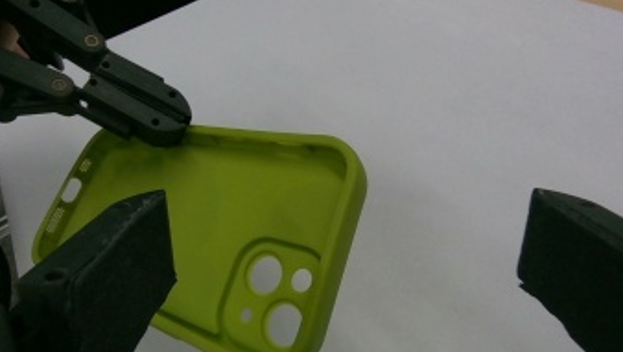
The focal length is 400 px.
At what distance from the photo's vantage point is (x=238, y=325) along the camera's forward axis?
12.8 cm

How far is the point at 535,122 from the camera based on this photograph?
10.86 inches

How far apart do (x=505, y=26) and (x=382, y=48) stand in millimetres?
111

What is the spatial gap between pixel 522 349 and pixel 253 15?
41.2 centimetres

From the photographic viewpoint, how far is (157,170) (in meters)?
0.176

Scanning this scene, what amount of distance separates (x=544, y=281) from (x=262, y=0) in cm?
46.9

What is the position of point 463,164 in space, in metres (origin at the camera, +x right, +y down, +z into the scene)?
(0.099, -0.007, 0.262)

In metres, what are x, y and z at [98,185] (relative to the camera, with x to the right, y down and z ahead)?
(-0.102, 0.004, 0.191)

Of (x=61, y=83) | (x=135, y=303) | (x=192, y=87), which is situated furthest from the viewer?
(x=192, y=87)

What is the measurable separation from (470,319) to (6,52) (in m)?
0.228

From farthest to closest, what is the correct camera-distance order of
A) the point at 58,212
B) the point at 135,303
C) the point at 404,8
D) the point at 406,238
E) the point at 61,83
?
the point at 404,8 → the point at 406,238 → the point at 58,212 → the point at 61,83 → the point at 135,303

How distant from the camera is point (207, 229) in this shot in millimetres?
149

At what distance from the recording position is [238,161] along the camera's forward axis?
155 millimetres

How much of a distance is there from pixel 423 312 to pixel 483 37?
0.860 ft

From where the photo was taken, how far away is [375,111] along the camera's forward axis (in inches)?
12.29

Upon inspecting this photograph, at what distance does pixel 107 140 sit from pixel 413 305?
17.5 centimetres

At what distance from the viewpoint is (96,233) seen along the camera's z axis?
7.4 cm

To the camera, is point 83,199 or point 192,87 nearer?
point 83,199

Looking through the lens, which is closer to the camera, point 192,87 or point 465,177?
point 465,177

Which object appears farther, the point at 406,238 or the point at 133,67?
the point at 406,238

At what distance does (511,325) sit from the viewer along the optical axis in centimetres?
19.1

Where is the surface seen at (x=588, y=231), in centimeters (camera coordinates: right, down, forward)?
(5.2, 1.0, 7.4)

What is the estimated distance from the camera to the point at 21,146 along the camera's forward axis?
0.355 metres
